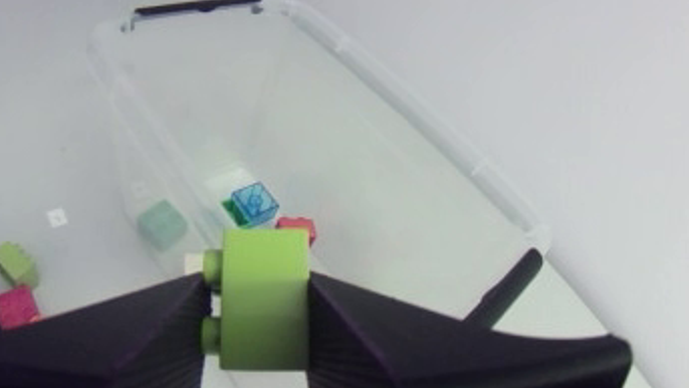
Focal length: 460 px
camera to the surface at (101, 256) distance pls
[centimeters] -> The depth is 33.4 cm.
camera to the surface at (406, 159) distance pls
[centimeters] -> The depth is 33.1 cm.
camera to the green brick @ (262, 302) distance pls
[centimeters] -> The depth is 9.4 cm.
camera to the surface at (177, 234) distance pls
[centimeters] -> The depth is 26.7 cm.
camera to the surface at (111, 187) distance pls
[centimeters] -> The depth is 38.2 cm.
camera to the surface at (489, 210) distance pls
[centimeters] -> The depth is 29.7 cm.
